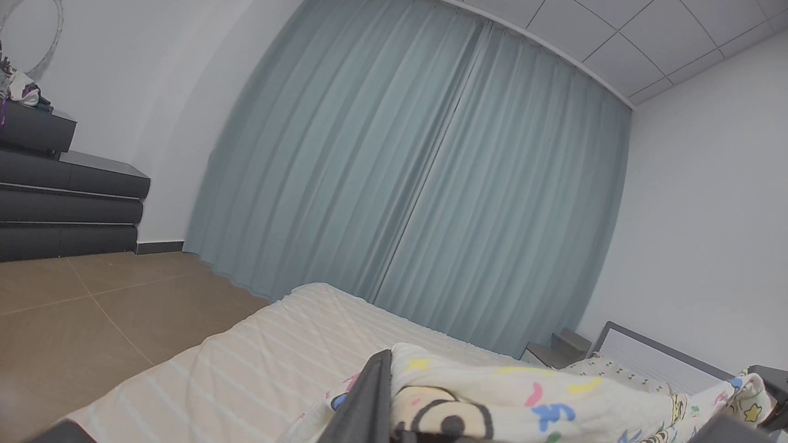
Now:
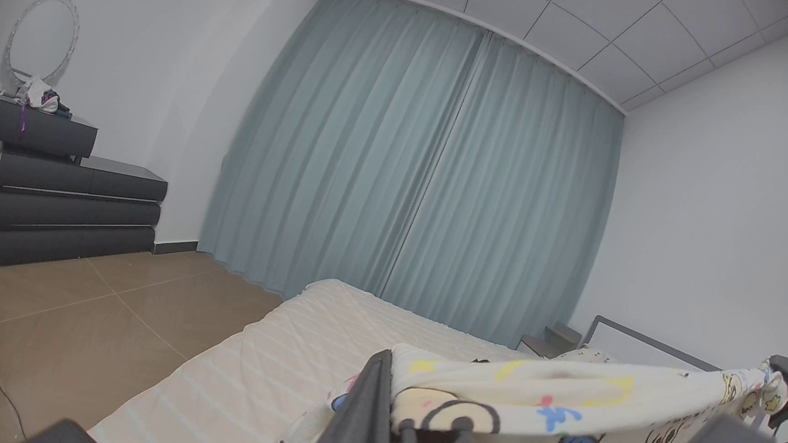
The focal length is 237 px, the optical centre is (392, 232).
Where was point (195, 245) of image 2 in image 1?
[180, 246]
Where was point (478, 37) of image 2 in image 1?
[478, 27]
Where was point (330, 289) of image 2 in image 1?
[315, 295]
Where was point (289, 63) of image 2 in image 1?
[279, 56]
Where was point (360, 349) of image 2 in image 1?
[339, 365]
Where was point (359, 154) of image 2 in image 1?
[351, 149]
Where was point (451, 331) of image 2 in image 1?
[450, 341]
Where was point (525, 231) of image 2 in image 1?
[530, 231]
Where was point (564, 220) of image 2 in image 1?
[571, 219]
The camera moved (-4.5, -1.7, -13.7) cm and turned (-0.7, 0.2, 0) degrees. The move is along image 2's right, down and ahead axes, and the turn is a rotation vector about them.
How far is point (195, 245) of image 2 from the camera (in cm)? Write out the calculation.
In image 1: (180, 246)
Lens distortion: too large to triangulate
Depth ≈ 173.6 cm
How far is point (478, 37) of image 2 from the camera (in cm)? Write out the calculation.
In image 1: (478, 27)
Lens distortion: too large to triangulate
Depth ≈ 170.4 cm
